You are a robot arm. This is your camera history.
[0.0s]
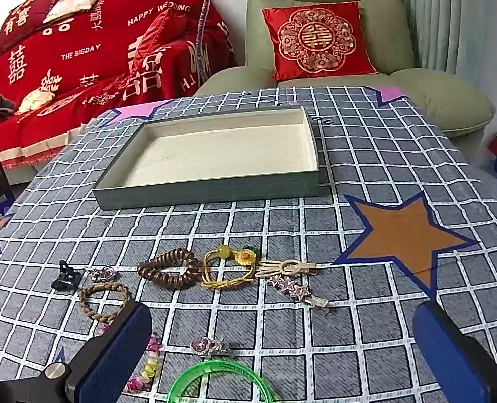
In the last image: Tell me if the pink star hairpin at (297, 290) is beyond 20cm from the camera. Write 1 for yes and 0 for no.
1
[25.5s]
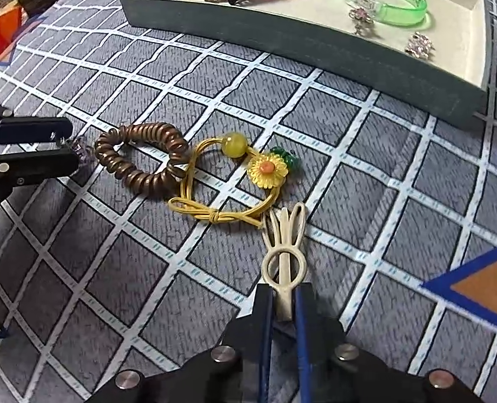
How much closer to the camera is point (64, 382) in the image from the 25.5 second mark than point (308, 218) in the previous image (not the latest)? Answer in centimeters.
20.9cm
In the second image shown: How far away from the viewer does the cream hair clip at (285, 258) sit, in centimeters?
13.1cm
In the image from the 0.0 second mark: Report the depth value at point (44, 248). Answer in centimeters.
34.5cm
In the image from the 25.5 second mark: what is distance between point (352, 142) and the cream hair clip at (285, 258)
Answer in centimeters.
7.2cm
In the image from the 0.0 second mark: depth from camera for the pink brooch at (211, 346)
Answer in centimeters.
22.0cm
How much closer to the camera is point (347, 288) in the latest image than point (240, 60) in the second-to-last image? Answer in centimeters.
159.5cm
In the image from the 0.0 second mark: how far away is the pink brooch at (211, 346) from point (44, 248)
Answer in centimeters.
27.9cm
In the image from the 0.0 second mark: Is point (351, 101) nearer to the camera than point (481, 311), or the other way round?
Point (481, 311)
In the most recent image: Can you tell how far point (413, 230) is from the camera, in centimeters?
13.0cm
